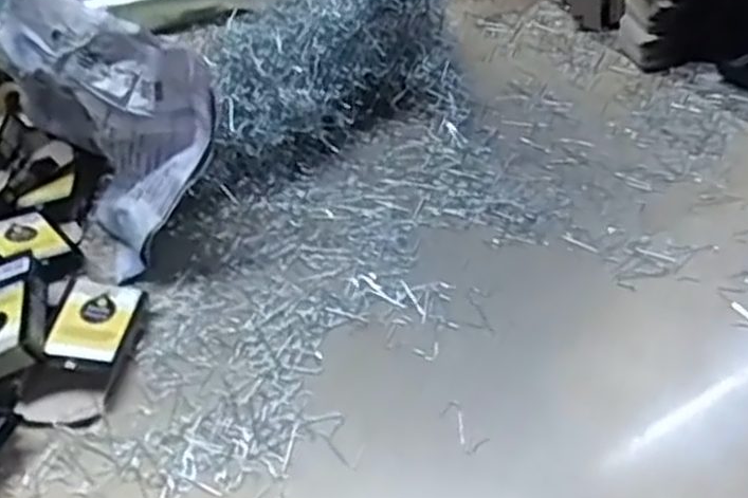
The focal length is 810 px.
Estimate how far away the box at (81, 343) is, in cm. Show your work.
Edge pixels: (113, 285), (51, 427)
Actual size: about 10.2 cm
Size in the image = sqrt((113 - 51)^2 + (427 - 285)^2) = 155 px
Distance = focal length * actual size / size in the image = 810 * 10.2 / 155 = 53.3 cm
